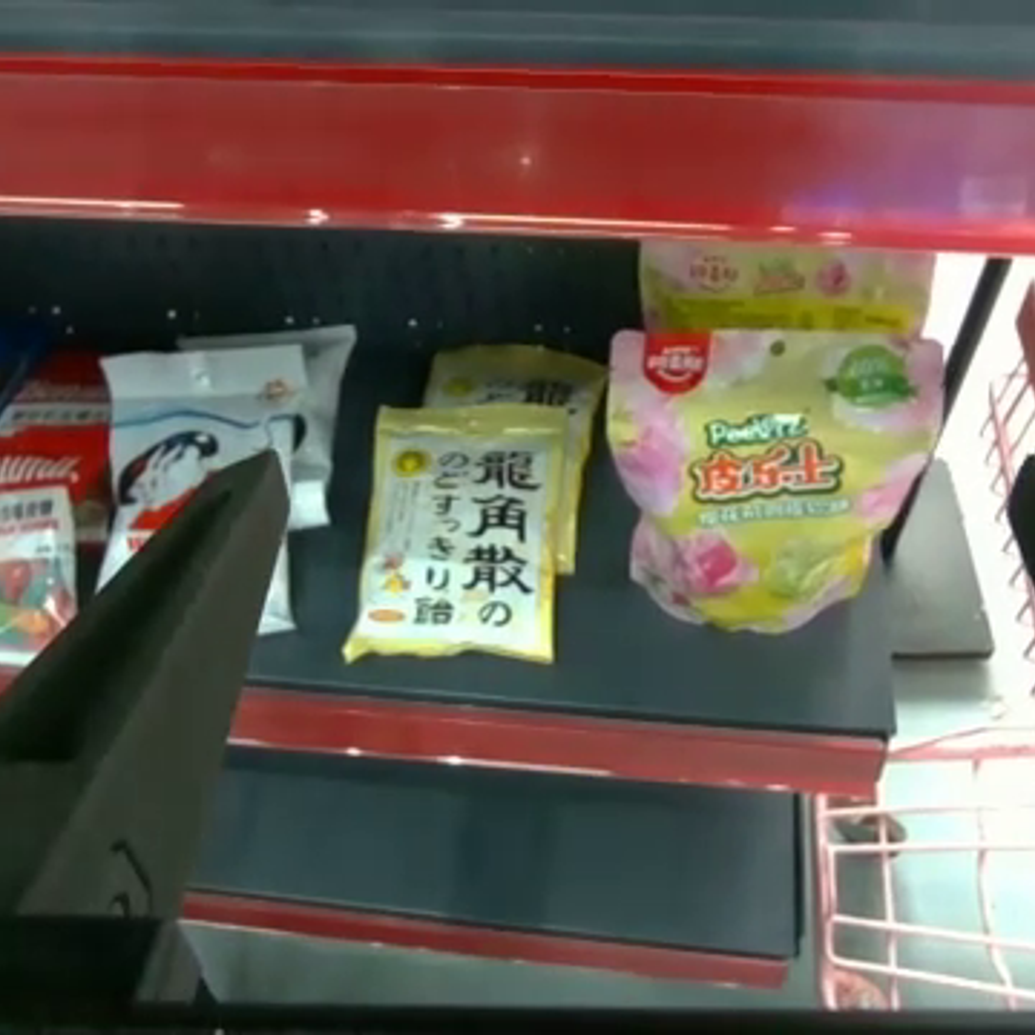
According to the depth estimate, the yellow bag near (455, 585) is twenty-four inches from the camera.
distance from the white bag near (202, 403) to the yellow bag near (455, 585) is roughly nine inches
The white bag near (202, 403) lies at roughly twenty-six inches from the camera.
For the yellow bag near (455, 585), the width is five inches.
